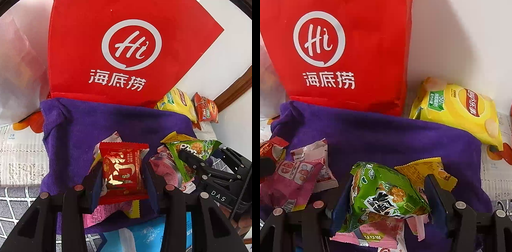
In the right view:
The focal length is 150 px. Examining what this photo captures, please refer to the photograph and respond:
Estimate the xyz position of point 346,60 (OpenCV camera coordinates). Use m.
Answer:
(-0.051, -0.084, 0.168)

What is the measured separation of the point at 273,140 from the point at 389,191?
0.136 m

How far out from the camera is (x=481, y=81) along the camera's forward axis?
250 mm

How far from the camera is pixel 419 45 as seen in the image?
233 mm

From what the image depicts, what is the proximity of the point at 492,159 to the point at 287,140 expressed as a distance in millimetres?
380

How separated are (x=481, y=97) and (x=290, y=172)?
342 mm

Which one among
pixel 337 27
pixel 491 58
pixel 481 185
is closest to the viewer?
pixel 337 27

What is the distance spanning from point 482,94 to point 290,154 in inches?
15.40

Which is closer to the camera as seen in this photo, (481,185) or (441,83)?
(481,185)

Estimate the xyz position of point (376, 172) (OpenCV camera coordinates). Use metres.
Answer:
(-0.006, 0.029, 0.089)

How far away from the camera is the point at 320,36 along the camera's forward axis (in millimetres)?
144

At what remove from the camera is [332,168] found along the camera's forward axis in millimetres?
197

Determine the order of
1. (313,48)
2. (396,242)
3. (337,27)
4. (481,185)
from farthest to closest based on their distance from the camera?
(481,185), (313,48), (337,27), (396,242)

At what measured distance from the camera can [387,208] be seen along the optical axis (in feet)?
0.248

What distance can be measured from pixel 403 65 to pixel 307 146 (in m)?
0.184

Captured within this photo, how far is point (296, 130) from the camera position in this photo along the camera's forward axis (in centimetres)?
24.0

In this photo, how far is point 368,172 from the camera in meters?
0.090

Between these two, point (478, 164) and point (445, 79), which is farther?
point (445, 79)

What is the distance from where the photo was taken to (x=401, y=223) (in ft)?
0.428

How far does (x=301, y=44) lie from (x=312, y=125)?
0.147m

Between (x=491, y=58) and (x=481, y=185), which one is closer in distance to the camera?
(x=481, y=185)

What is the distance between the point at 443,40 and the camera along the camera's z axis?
8.34 inches

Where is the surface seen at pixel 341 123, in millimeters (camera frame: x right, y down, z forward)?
(-73, -5, 235)
